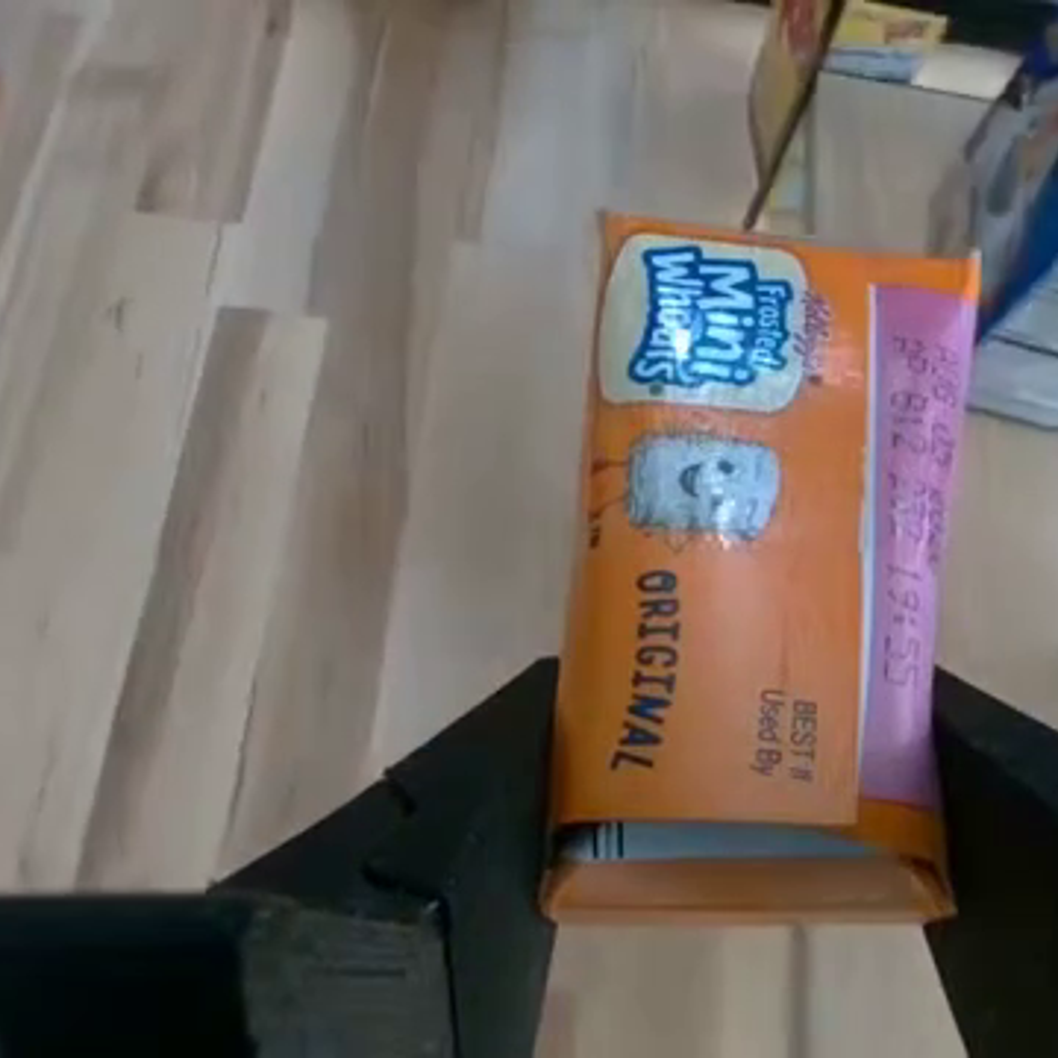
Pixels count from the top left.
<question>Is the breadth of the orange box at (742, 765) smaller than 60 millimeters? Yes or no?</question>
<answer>Yes</answer>
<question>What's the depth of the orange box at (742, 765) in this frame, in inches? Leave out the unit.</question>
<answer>3.1</answer>
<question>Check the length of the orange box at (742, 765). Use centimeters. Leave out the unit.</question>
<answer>6.9</answer>
